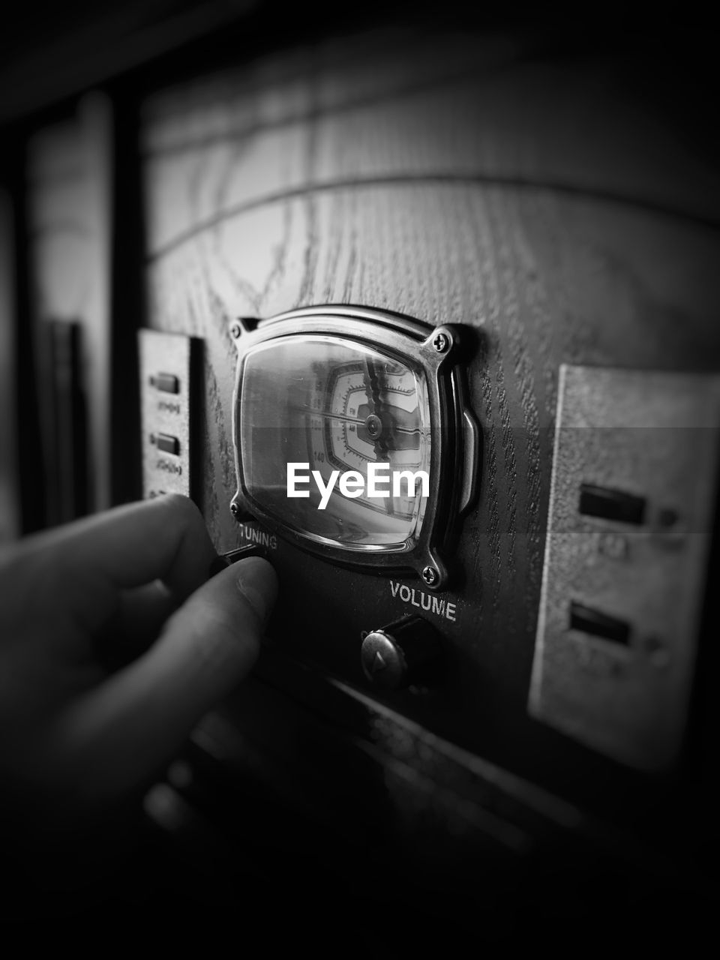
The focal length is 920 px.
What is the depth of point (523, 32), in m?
0.268
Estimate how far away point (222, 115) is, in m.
0.365
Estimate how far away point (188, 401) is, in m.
0.395
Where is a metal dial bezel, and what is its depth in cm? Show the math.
Pixel: (442, 426)
Endpoints: (343, 307), (428, 588)
Span in the image = sqrt((428 - 343)^2 + (588 - 307)^2) = 294 px
Physical span: about 9.6 cm
Distance from the camera = focal length * physical span / span in the image = 920 * 9.6 / 294 = 30.0 cm
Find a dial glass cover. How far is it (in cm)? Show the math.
Pixel: (336, 439)
Endpoints: (274, 339), (403, 548)
Span in the image = sqrt((403 - 274)^2 + (548 - 339)^2) = 246 px
Physical span: about 8.9 cm
Distance from the camera = focal length * physical span / span in the image = 920 * 8.9 / 246 = 33.3 cm
